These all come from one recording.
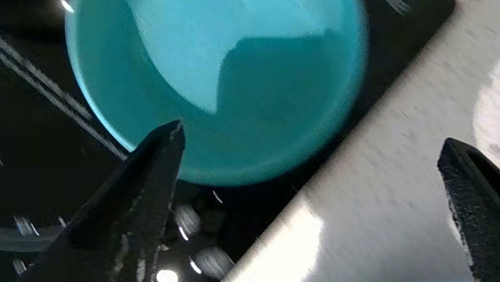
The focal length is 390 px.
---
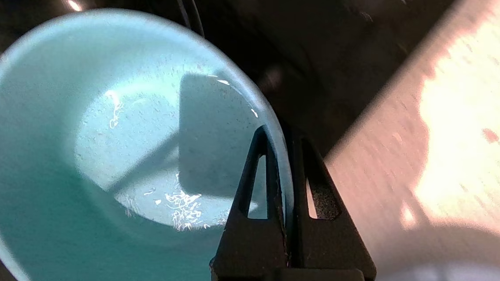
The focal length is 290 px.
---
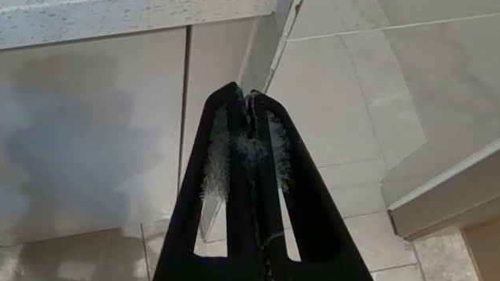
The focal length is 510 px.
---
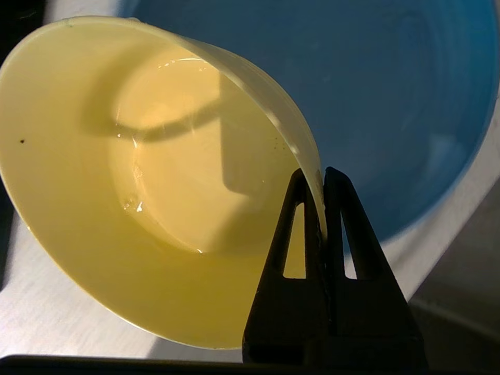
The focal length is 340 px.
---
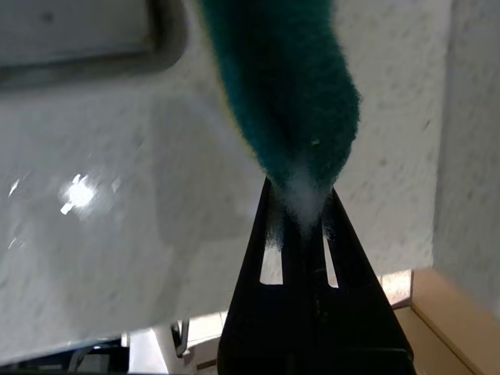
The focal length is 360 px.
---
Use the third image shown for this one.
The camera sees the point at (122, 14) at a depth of 0.302 m.
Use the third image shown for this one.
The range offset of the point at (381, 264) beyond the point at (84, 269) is 0.144 m.
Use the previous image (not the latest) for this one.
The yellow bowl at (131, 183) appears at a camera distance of 0.167 m.
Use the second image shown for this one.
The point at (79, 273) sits 0.137 m from the camera.
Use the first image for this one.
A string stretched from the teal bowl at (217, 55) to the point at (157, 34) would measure 0.029 m.
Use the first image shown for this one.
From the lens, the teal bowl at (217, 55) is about 0.194 m away.
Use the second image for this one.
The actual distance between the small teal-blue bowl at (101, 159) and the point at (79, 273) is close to 0.059 m.
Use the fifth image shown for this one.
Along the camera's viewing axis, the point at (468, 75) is 0.130 m out.
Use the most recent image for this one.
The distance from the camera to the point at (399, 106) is 0.137 m.
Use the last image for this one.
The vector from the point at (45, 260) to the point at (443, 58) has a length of 0.167 m.
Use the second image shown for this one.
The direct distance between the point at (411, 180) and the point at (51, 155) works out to 0.198 m.
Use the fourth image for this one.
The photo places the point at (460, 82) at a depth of 0.173 m.
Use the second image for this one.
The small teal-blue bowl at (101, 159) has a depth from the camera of 0.161 m.
